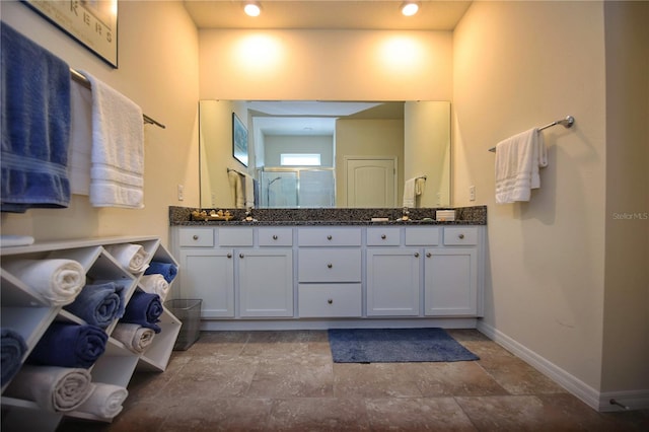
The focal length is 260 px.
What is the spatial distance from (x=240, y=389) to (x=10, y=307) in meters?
0.94

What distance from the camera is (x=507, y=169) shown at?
1575mm

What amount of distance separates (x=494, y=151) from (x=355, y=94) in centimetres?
125

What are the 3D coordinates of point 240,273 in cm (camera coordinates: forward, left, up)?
(198, 62, -43)

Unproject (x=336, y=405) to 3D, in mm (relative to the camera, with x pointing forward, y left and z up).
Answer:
(1199, -53, -856)

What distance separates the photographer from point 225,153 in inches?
94.3

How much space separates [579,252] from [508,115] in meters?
0.93

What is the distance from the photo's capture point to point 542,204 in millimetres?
1448

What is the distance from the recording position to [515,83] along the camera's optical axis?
1.64 m

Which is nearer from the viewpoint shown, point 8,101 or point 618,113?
point 8,101

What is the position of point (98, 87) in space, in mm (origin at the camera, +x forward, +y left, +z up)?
(1133, 965, 548)

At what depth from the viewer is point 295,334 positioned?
1.96 meters

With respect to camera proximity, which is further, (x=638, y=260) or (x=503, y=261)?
(x=503, y=261)

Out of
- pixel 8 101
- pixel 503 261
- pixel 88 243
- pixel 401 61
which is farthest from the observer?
pixel 401 61

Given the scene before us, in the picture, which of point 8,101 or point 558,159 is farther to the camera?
point 558,159

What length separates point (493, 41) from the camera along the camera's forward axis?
1845 mm

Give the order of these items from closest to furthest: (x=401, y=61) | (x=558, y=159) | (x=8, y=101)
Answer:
(x=8, y=101) < (x=558, y=159) < (x=401, y=61)

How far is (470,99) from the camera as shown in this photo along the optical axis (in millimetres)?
2148

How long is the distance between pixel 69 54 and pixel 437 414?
2236 mm

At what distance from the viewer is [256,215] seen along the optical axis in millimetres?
2381

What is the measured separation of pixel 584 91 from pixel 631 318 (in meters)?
1.03

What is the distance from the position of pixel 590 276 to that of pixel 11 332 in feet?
6.88

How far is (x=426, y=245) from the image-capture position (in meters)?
2.02
